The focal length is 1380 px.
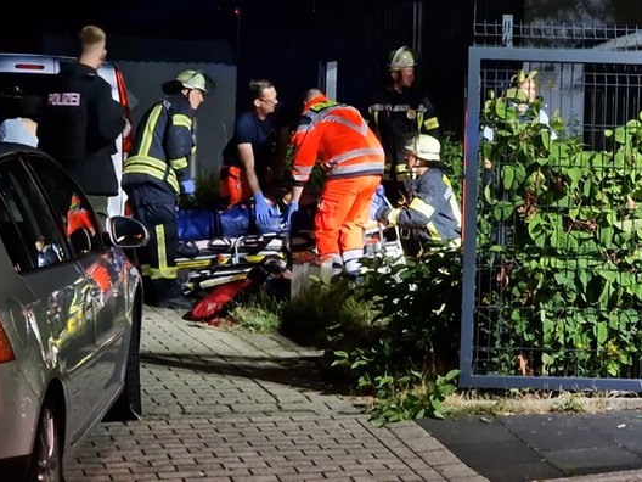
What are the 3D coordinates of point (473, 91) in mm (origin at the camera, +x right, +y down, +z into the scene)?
(824, -804, 7467)

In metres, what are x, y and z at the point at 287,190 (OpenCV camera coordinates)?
(-0.29, -0.44, 12.11)

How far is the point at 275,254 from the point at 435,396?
394cm

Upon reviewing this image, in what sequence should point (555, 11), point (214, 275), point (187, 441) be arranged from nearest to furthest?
point (187, 441) < point (214, 275) < point (555, 11)

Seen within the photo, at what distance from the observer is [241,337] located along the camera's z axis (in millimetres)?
9947

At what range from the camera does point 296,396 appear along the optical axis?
7.96m

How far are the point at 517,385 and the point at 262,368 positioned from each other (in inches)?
71.7

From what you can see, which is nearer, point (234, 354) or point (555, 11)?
point (234, 354)

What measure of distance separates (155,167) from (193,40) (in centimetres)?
718

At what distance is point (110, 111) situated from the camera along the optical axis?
10.7 m

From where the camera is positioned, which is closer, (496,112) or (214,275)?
(496,112)

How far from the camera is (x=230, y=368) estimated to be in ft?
28.8

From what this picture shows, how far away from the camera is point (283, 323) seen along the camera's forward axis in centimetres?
1008

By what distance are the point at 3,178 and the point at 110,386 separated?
52.9 inches

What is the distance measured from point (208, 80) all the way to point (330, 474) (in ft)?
20.4

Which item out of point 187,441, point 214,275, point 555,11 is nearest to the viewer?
point 187,441

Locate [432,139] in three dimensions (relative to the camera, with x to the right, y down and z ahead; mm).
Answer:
(944, -861, 11730)

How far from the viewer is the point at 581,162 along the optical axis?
25.1 feet

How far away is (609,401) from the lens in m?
7.73

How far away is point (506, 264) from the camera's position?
7.73 metres

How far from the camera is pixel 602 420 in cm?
747

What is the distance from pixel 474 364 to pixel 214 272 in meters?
3.97

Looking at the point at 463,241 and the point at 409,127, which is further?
the point at 409,127
